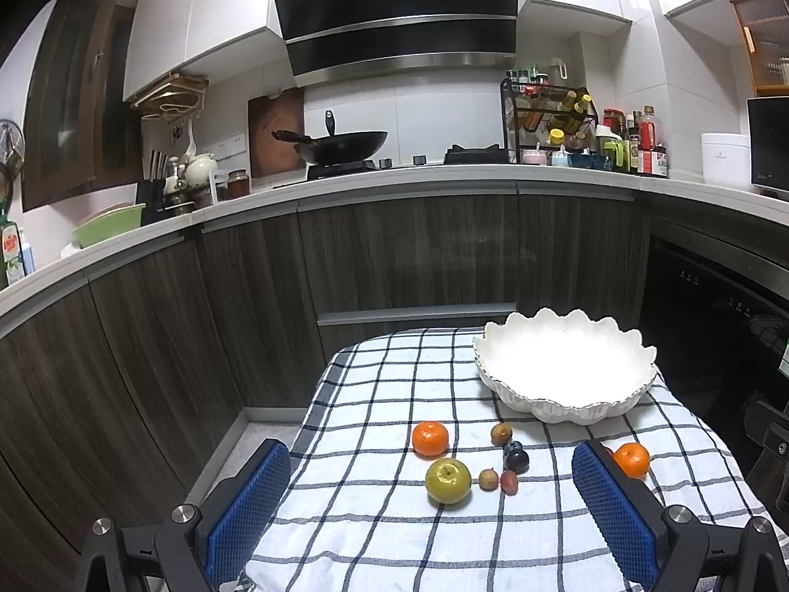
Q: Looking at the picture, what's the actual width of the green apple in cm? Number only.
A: 4.4
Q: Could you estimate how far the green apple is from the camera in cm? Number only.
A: 31.2
